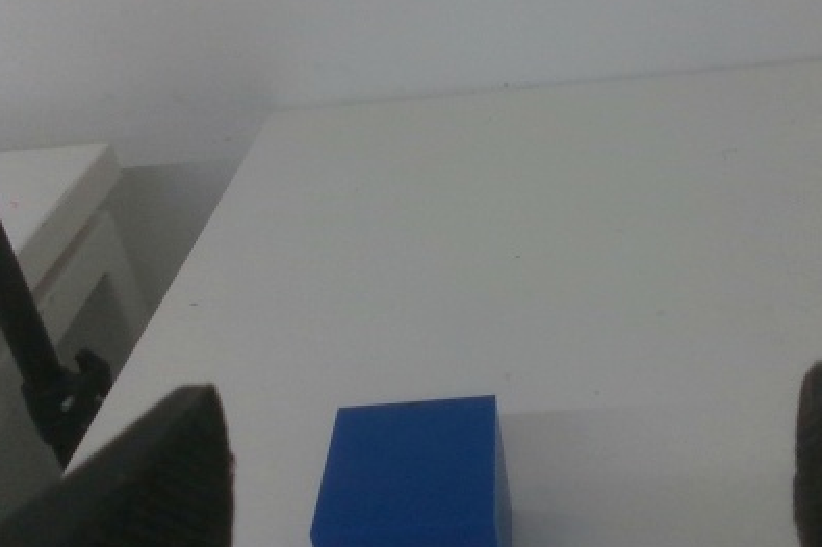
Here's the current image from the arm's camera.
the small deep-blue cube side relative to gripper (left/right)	left
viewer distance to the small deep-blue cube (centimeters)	26
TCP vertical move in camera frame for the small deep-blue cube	down
